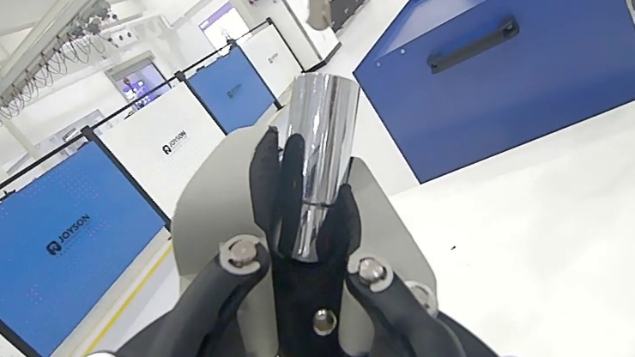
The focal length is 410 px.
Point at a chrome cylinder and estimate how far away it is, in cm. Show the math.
Position in the image: (325, 101)
Edges: (302, 260), (327, 74)
Size in pixels = sqrt((327 - 302)^2 + (260 - 74)^2) = 188 px
Physical size ≈ 5.3 cm
Distance = focal length * physical size / size in pixels = 410 * 5.3 / 188 = 11.6 cm
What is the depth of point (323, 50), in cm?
647.6
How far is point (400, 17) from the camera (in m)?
1.05
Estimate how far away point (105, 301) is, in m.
3.59
